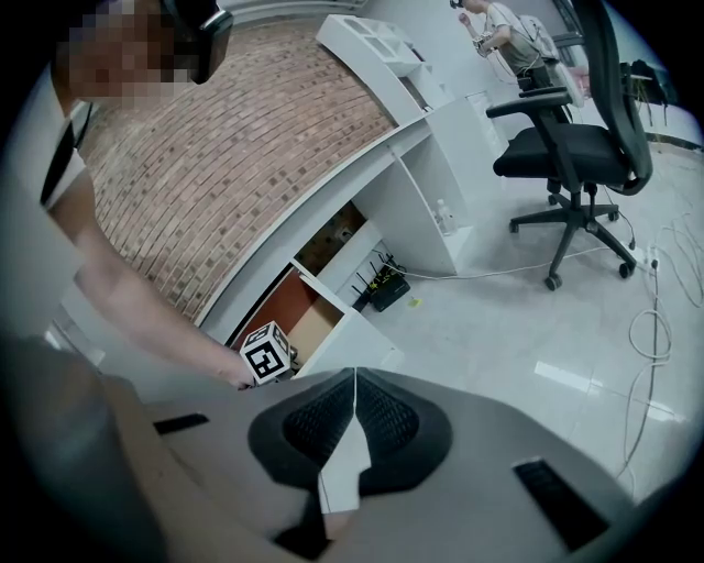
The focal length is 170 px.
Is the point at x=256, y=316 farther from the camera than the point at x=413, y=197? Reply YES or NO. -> NO.
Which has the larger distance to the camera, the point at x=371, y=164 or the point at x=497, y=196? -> The point at x=497, y=196.
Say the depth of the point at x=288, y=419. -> 5.0 cm.
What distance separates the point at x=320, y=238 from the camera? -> 100.7 cm.
